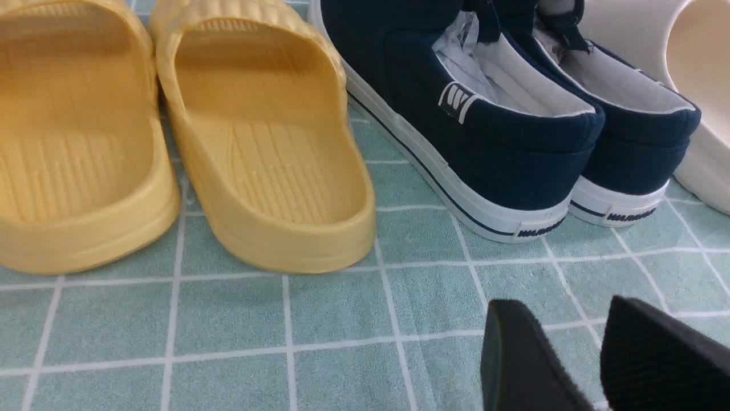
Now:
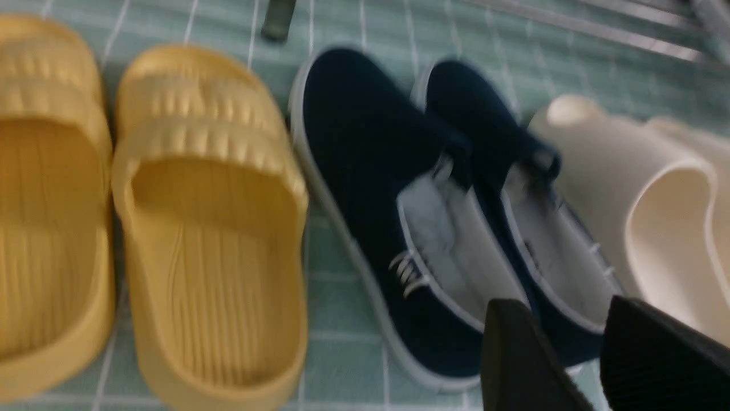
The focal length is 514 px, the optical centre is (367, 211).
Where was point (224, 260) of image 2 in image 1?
[277, 141]
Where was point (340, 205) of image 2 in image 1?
[378, 84]
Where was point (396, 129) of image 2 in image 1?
out of view
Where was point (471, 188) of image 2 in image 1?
[501, 35]
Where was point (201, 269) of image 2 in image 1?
[256, 148]
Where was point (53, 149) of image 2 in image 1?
[98, 80]
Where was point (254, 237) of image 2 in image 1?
[301, 123]
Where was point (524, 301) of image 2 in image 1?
[587, 98]
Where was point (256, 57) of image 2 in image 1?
hidden
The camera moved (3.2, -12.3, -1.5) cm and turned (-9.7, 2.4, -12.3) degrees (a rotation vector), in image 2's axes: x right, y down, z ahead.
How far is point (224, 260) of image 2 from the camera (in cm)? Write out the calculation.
Same point in image 1: (277, 141)
Lens distortion: small
Without the rotation = (277, 141) rotated by (9.7, -2.4, 12.3) degrees = (278, 28)
Parallax in y = 28 - 260 = -232 px
Pixels from centre = 28 - 211 = -183 px
Depth = (focal length * move down - pixels from centre * move ahead) / parallax = (514 * (-12.3) - (-183) * (-1.5)) / (-232) = (-6322.2 - 274.5) / (-232) = -6596.7 / (-232) = 28.4 cm
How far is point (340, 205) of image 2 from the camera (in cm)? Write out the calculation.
Same point in image 1: (378, 84)
Lens distortion: small
Without the rotation = (378, 84) rotated by (9.7, -2.4, 12.3) degrees = (395, -9)
Parallax in y = -9 - 205 = -214 px
Pixels from centre = -9 - 211 = -220 px
Depth = (focal length * move down - pixels from centre * move ahead) / parallax = (514 * (-12.3) - (-220) * (-1.5)) / (-214) = (-6322.2 - 330) / (-214) = -6652.2 / (-214) = 31.1 cm
